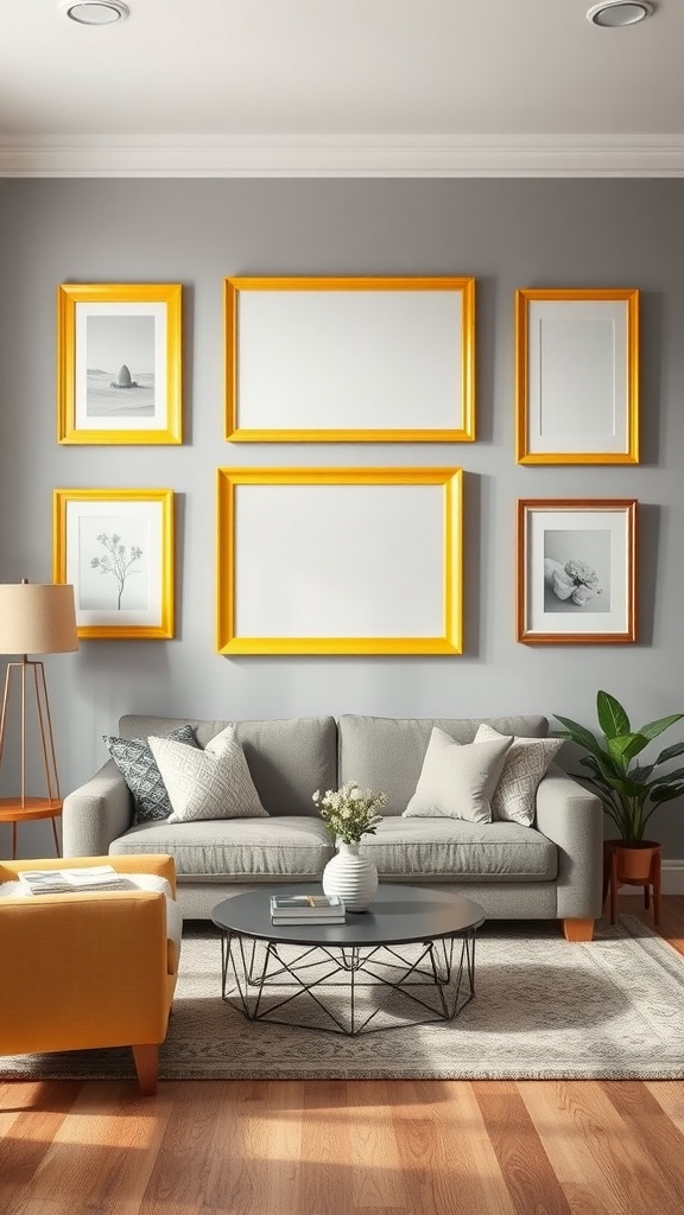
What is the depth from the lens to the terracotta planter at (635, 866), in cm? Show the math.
Opposite edges: (615, 863), (661, 863)
Real size across the view: about 18.1 cm
Size in the image = 661 - 615 = 46 px
Focal length: about 1220 px
Depth = focal length * real size / size in the image = 1220 * 18.1 / 46 = 480.0 cm
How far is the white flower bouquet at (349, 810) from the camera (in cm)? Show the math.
Opposite edges: (312, 800), (387, 800)
Real size across the view: about 22.6 cm
Size in the image = 387 - 312 = 75 px
Depth = focal length * real size / size in the image = 1220 * 22.6 / 75 = 367.6 cm
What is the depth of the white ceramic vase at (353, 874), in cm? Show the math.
Opposite edges: (351, 845), (351, 913)
Real size across the view: about 20.6 cm
Size in the image = 913 - 845 = 68 px
Depth = focal length * real size / size in the image = 1220 * 20.6 / 68 = 369.6 cm
